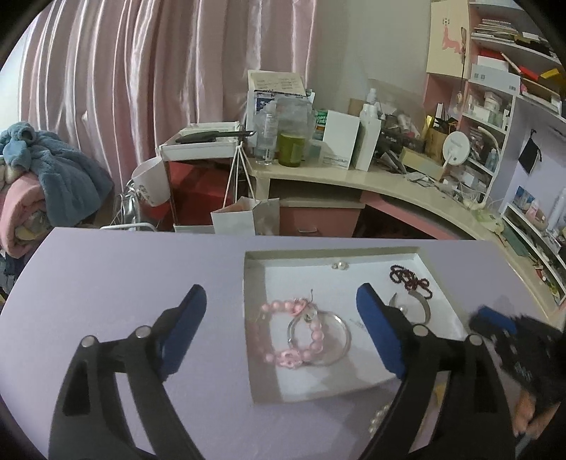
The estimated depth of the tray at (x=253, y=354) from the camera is 0.193 m.
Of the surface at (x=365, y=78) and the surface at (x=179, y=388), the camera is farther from the surface at (x=365, y=78).
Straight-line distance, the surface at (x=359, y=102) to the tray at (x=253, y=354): 1.044 m.
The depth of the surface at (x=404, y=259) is 0.335 m.
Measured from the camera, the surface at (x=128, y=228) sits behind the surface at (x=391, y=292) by 0.343 m.
